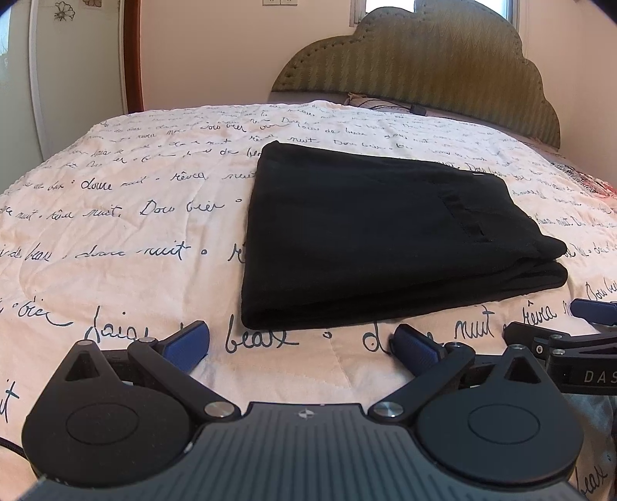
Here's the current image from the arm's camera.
| the black fabric pants at pixel [385, 239] camera distance | 6.7 inches |
| the olive scalloped upholstered headboard at pixel [424, 65] camera distance | 46.2 inches |
| the surface at [249, 216] camera distance | 7.6 inches |
| the surface at [386, 278] camera distance | 5.5 inches |
| the surface at [336, 47] camera distance | 44.8 inches |
| the surface at [437, 57] camera distance | 44.8 inches |
| estimated 3D distance, the black fabric pants at pixel [385, 239] to the olive scalloped upholstered headboard at pixel [424, 65] | 60.6 inches |
| camera-nearest of the surface at [371, 379] and the surface at [409, 51] | The surface at [371, 379] |
